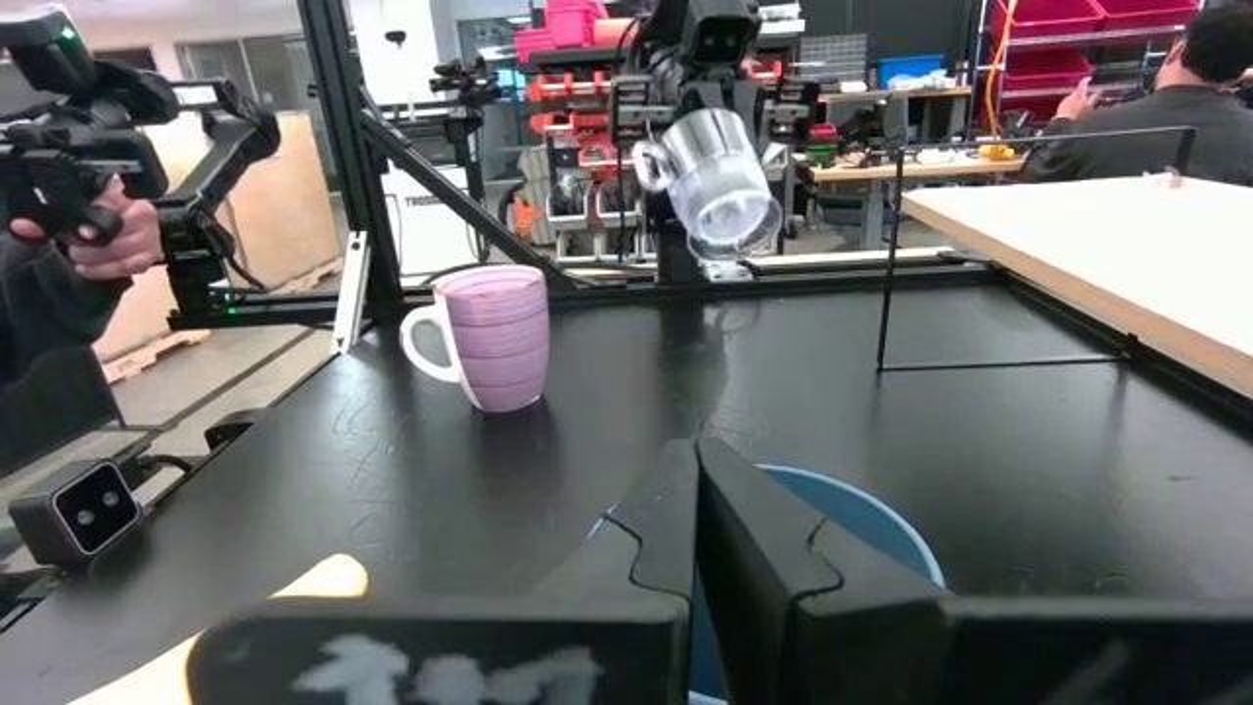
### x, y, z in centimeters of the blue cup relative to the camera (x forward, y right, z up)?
(17.1, 6.0, -4.1)

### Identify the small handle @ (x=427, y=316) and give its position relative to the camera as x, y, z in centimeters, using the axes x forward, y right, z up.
(51.4, -16.5, 3.1)

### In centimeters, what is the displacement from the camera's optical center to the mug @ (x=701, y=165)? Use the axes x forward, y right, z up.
(44.2, 5.0, 13.2)

